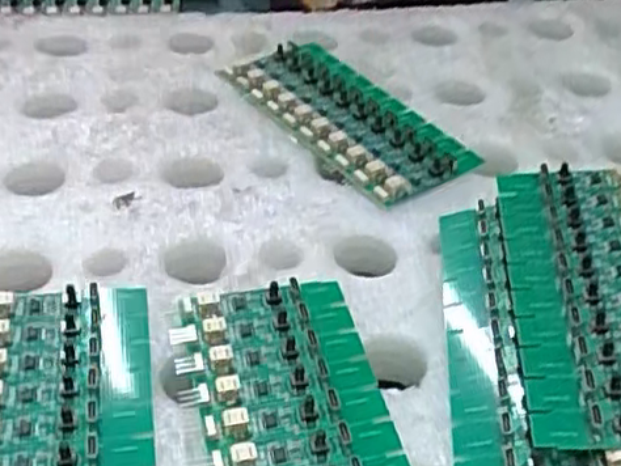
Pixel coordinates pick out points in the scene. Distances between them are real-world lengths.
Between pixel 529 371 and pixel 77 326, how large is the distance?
0.531 feet

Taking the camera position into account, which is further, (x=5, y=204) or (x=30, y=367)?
(x=5, y=204)

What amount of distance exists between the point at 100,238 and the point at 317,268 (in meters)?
0.093

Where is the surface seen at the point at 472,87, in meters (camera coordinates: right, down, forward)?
(0.087, -0.078, 0.462)

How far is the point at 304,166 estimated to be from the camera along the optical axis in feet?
1.323

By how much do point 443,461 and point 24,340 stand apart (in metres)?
0.153

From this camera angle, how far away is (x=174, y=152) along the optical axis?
1.355ft

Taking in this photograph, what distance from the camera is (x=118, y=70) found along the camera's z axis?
476mm

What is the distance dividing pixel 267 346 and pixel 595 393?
0.115 m

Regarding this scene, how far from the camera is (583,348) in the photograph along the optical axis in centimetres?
28.3

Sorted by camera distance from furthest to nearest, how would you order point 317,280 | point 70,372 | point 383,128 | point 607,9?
point 607,9 > point 383,128 > point 317,280 > point 70,372

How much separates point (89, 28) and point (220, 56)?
9.0cm

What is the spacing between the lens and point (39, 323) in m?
0.316

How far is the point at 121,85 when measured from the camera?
0.459 metres

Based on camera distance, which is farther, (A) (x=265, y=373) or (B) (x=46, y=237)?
(B) (x=46, y=237)

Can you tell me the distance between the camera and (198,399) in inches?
11.50

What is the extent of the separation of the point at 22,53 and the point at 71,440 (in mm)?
261

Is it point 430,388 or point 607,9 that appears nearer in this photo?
point 430,388

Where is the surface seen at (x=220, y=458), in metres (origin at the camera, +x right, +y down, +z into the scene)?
(-0.029, 0.072, 0.274)

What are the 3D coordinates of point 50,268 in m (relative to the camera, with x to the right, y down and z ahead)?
(-0.104, 0.015, 0.349)

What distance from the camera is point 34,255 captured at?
0.356 metres

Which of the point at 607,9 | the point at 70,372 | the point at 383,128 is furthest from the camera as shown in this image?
the point at 607,9

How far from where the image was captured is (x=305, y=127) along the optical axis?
0.421 m
